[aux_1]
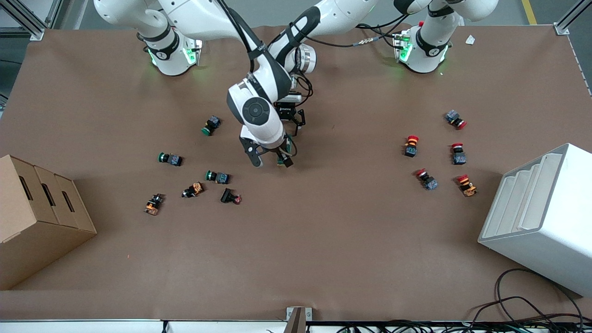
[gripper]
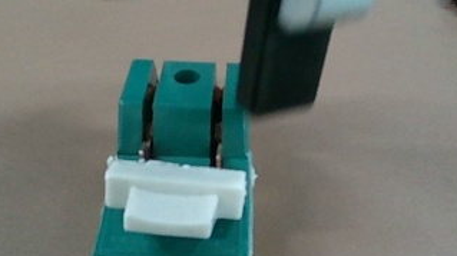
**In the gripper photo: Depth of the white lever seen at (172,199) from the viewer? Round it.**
15 centimeters

